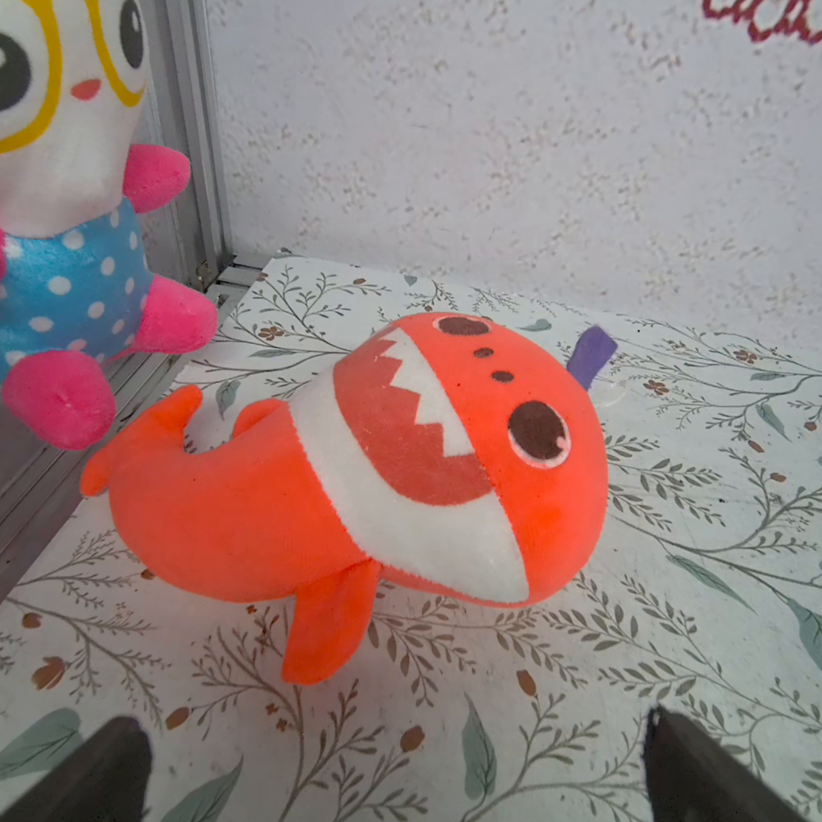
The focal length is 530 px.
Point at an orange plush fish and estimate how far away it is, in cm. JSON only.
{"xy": [425, 472], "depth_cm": 15.2}
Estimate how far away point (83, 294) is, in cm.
18.8
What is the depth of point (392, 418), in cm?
15.8
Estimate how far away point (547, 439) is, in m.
0.157
